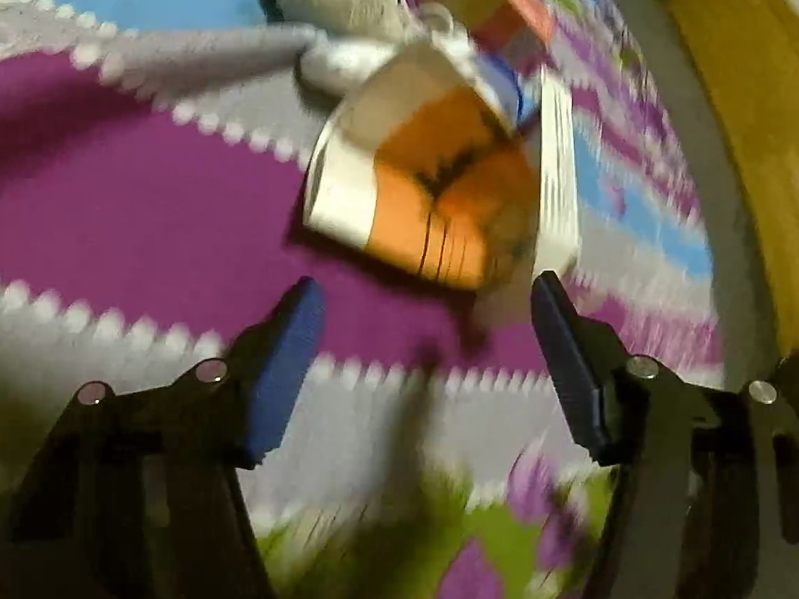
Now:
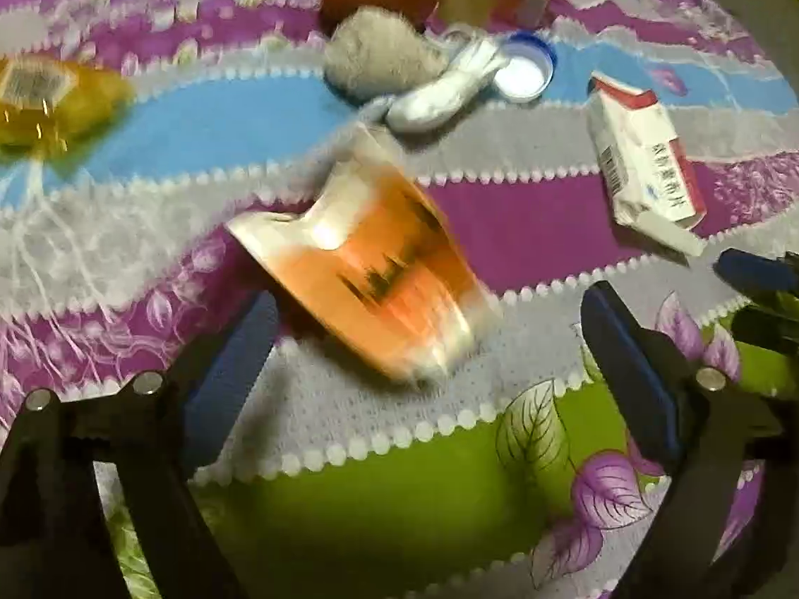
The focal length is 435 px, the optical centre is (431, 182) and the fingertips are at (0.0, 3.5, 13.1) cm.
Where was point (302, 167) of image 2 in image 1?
[164, 47]
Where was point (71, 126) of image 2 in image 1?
out of view
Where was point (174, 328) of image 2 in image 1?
out of view
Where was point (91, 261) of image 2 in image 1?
out of view
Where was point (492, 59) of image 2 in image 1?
[464, 60]
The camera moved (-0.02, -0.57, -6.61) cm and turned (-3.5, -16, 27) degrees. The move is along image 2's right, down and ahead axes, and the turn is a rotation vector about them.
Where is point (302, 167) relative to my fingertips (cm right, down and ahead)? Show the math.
Match in image 1: (164, 47)
Lens distortion: too large to triangulate
Estimated depth: about 18.3 cm
Right of the camera: about -5.6 cm
Down from the camera: about -0.6 cm
Offset = (right, down, depth) - fingertips = (-5.6, -0.6, 18.3) - (0.0, 3.5, 13.1) = (-5.6, -4.1, 5.2) cm
Between the fingers? no
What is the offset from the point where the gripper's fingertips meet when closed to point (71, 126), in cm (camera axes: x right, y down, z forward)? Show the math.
Match in image 1: out of view, so can't triangulate
Estimated depth: about 15.6 cm
Right of the camera: about -17.5 cm
Down from the camera: about -2.7 cm
Offset = (right, down, depth) - fingertips = (-17.5, -2.7, 15.6) - (0.0, 3.5, 13.1) = (-17.5, -6.2, 2.5) cm
Between the fingers? no
